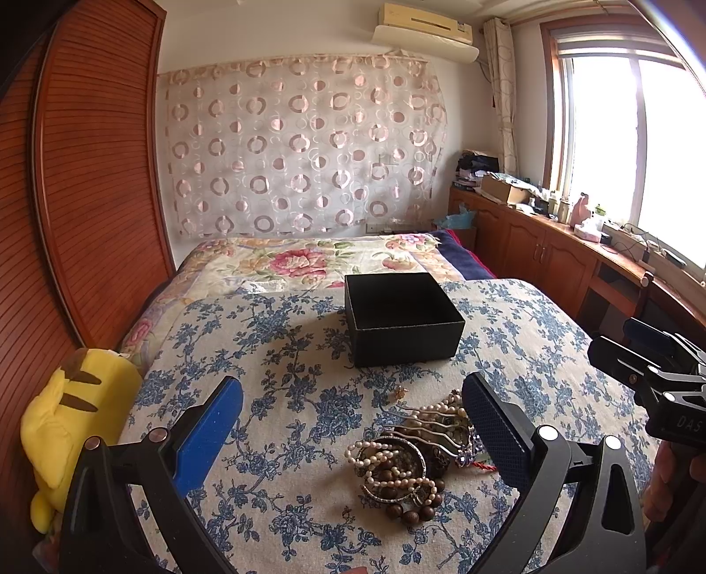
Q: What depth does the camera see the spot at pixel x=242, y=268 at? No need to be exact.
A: It's about 1.2 meters away.
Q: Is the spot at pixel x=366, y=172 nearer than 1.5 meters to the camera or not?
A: No.
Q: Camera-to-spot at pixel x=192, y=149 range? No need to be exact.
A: It's roughly 1.6 meters from the lens.
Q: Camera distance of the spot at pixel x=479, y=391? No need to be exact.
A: 0.1 meters from the camera.
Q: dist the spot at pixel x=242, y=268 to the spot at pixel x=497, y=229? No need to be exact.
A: Roughly 1.6 meters.
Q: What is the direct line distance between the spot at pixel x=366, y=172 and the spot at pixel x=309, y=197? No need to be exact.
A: I'd say 0.5 meters.
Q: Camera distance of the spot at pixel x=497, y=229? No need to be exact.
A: The camera is 1.7 meters from the spot at pixel x=497, y=229.
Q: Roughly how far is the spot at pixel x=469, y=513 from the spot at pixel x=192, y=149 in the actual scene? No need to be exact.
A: Around 2.4 meters, point to point.
